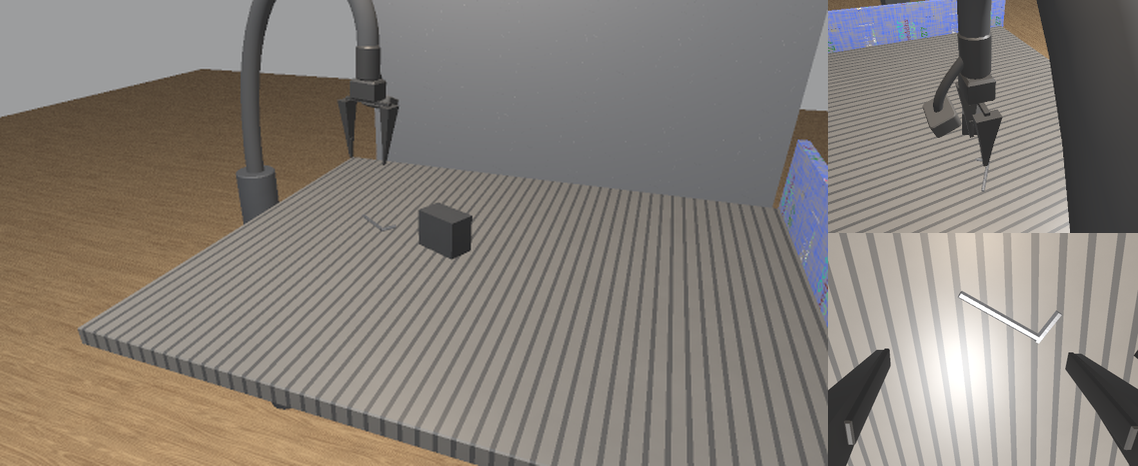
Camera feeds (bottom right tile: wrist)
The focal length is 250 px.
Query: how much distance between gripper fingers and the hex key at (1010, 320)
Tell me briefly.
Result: The distance separating the hex key at (1010, 320) from the fingertips is 11.9 centimeters.
